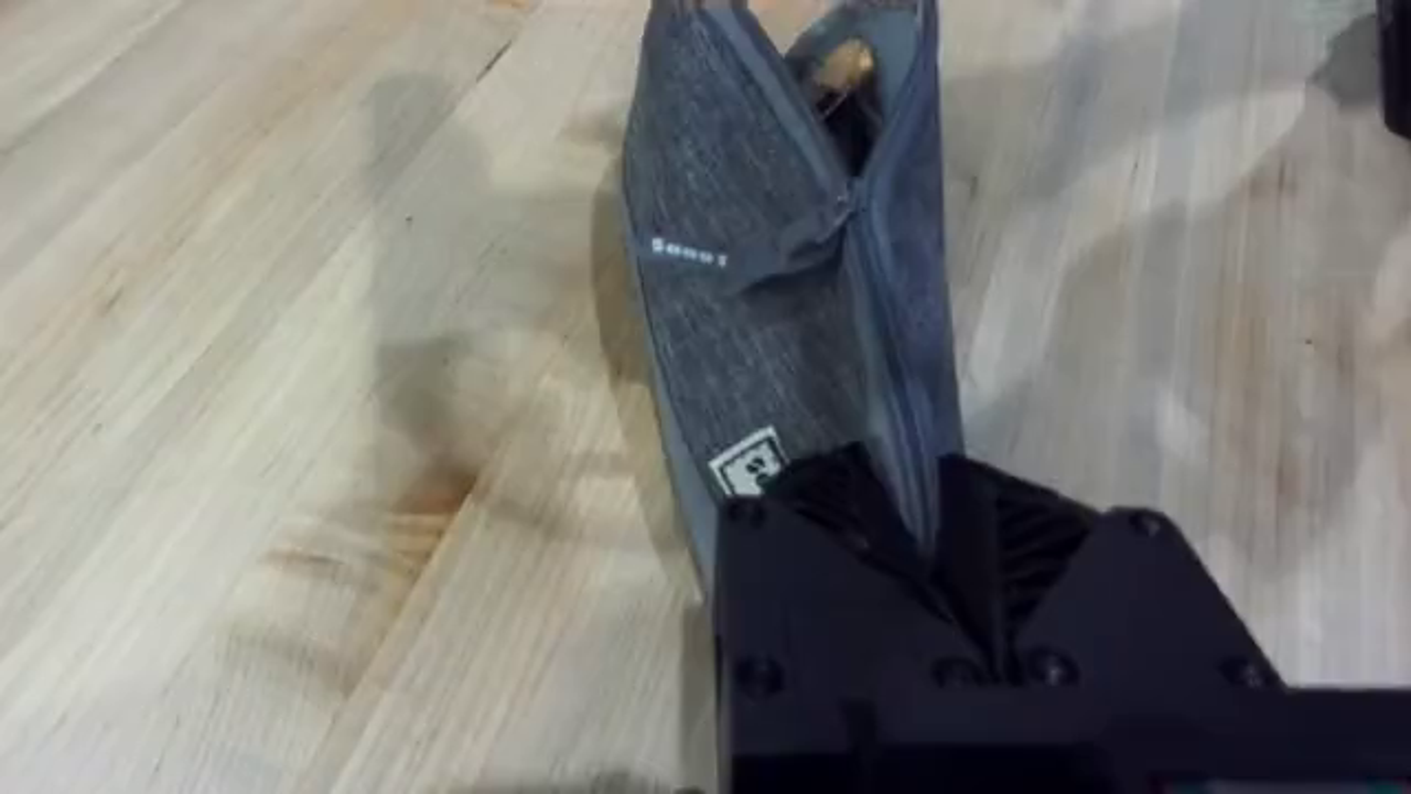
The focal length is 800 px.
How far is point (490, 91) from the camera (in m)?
0.338
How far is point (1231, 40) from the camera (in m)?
0.392
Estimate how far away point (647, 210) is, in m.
0.238
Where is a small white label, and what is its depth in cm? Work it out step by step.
Position in the image: (752, 462)
Endpoints: (722, 485), (782, 447)
Size in the image = √((782 - 722)² + (485 - 447)²) = 71 px
Physical size ≈ 1.9 cm
Depth = focal length × physical size / size in the image = 800 × 1.9 / 71 = 21.4 cm
